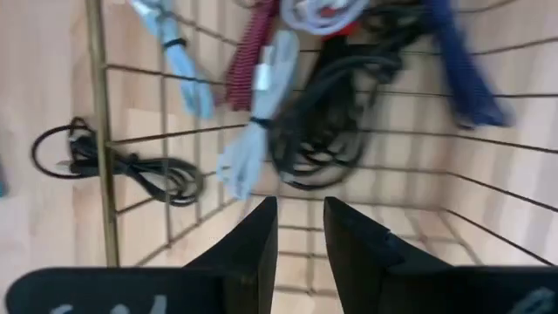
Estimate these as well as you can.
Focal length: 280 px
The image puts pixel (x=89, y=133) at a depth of 9.3 inches.
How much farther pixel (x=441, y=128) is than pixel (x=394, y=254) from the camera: 5.6 inches.
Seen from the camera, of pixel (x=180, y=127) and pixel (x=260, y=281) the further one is pixel (x=180, y=127).
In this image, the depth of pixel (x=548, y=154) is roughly 7.9 inches.
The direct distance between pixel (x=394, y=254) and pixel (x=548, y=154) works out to 8.6 inches.
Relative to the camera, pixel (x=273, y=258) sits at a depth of 3.3 inches.
